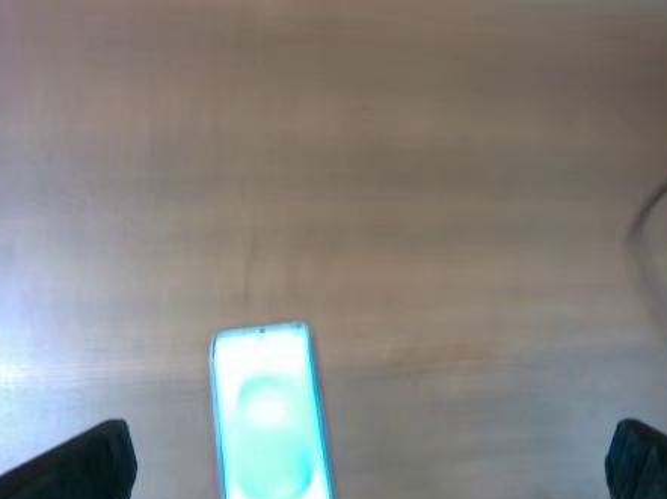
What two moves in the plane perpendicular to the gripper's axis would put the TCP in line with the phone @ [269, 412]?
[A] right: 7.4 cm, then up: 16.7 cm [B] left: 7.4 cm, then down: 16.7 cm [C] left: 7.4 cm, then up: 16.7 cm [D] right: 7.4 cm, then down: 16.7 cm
B
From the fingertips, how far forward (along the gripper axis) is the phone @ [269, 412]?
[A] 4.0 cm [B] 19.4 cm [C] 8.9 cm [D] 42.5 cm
B
